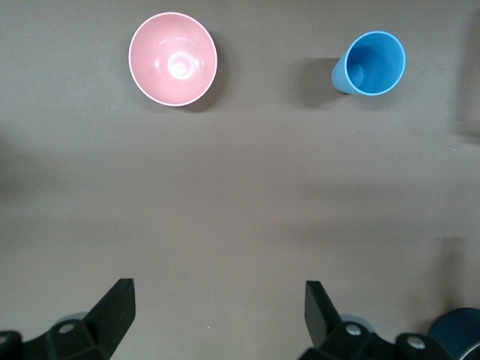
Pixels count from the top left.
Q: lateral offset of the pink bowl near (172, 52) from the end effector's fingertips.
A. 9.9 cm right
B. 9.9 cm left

B

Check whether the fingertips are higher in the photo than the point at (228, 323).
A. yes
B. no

A

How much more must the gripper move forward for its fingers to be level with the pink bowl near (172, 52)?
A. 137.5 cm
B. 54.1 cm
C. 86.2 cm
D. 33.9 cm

D

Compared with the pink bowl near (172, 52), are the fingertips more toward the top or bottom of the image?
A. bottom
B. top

A

